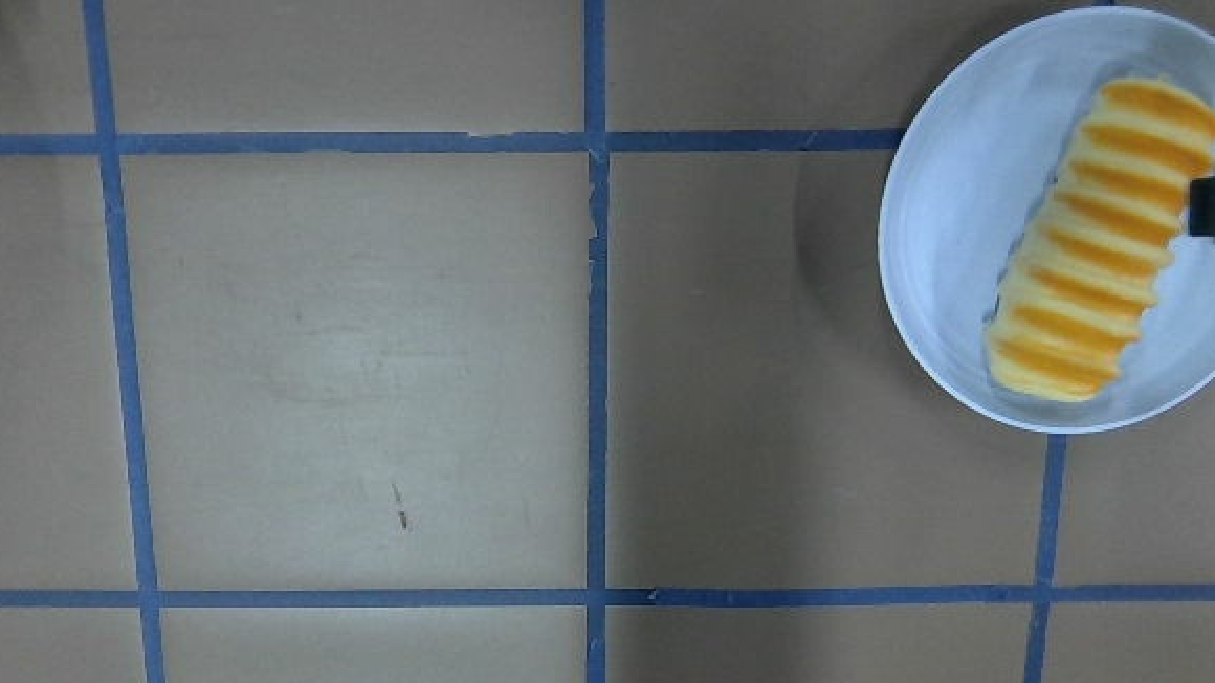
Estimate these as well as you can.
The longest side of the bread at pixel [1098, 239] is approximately 0.151 m.
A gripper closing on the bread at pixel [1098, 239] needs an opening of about 0.062 m.
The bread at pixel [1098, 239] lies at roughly 0.442 m from the camera.
